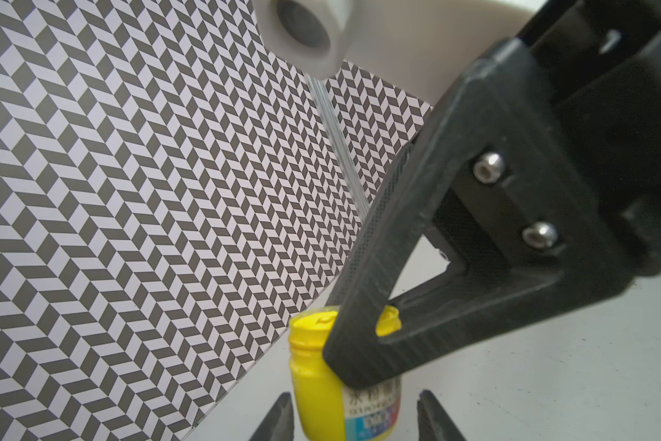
- Where is the paper label left-right relative to the gripper fingers, and how far?
- My estimate is 0.8 cm to the right.
- Which way, and how far, should the hand shift sideways to be centered on the lid?
- About 1.0 cm to the left.
- How far apart are the jaw tips and the small yellow paint jar?
- 1.2 cm, roughly.
